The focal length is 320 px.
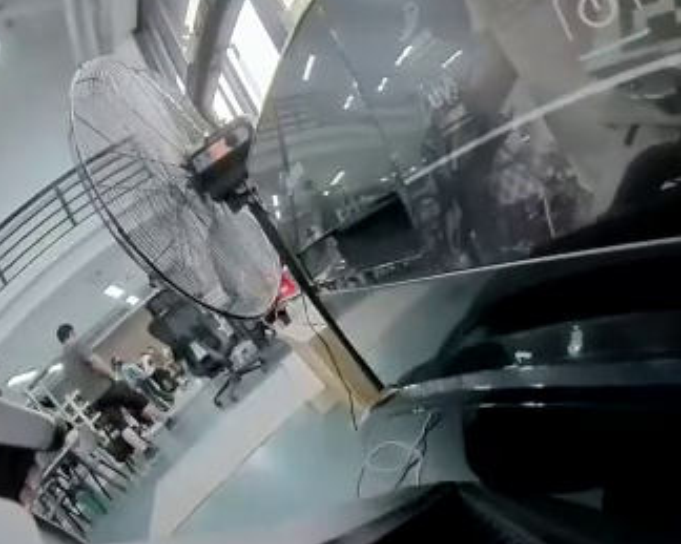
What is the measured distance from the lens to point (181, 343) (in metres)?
2.827

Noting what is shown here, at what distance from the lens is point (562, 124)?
0.064 meters

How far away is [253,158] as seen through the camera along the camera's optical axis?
26.1 cm

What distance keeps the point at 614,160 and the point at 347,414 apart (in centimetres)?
159.4

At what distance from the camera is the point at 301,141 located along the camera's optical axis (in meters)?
0.180

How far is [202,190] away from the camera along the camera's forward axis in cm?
79.7

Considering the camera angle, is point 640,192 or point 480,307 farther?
point 480,307

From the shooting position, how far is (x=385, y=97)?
0.367 feet

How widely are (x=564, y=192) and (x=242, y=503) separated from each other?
72.15 inches

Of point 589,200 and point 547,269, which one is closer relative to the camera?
point 589,200

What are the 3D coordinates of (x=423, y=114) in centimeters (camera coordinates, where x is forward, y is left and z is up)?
(10.2, -2.5, 5.4)

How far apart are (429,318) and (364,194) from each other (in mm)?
75

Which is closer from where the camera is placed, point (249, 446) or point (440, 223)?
point (440, 223)

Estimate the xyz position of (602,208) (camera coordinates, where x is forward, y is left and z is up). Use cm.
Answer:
(6.4, -6.6, 2.0)

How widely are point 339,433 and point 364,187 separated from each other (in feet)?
4.778

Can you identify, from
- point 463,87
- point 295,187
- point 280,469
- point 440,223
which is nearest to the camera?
point 463,87

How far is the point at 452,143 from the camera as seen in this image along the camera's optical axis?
9.8 cm

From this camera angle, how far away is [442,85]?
0.294 ft

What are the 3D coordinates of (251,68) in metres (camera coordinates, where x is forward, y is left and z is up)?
(2.249, 0.713, 1.440)

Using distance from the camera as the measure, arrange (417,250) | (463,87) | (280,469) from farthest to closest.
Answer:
(280,469), (417,250), (463,87)

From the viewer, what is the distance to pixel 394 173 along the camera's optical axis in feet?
0.427

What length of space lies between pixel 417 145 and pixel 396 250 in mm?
61

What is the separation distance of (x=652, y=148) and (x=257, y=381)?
3118mm
